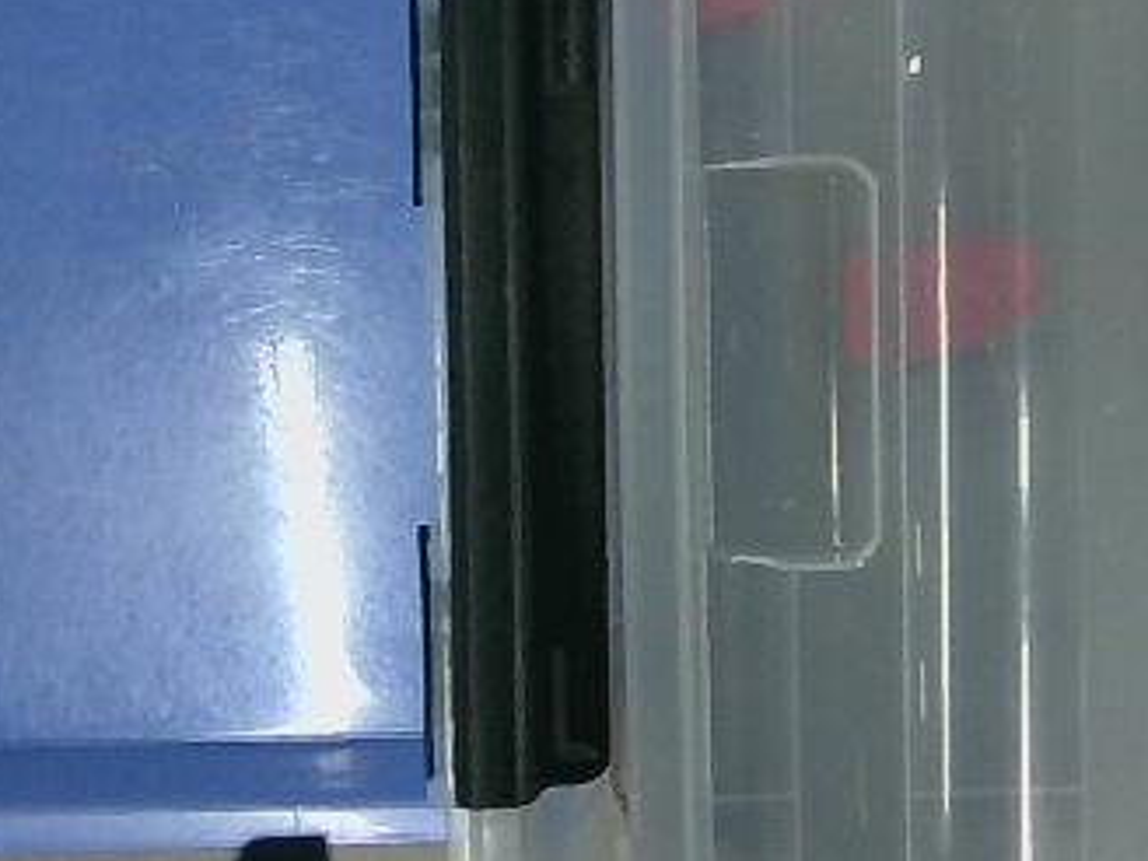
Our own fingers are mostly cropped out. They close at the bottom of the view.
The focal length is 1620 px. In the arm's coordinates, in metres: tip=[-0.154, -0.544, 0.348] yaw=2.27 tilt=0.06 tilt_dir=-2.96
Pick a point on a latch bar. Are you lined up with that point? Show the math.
Latch bar: pixel (523, 365)
Where the gripper would land: (719, 394)
Gap right in the picture ≈ -0.046 m
Gap up in the picture ≈ 0.029 m
Picture right, in the arm's axes = (cos(yaw), sin(yaw)) = (cos(2.27), sin(2.27)) = (-0.644, 0.765)
Picture up, in the arm's axes = (-sin(yaw), cos(yaw)) = (-0.765, -0.644)
Move = gap right × picture right + gap up × picture up = -0.046 × (-0.644, 0.765) + 0.029 × (-0.765, -0.644) = (0.007, -0.054) m
Target = tip + move = (-0.154, -0.544) + (0.007, -0.054) = (-0.147, -0.598) m
Length of the move = √(0.007² + (-0.054)²) = 0.054 m
Lined up (within 0.02 m)? 0.054 ≥ 0.02, so no
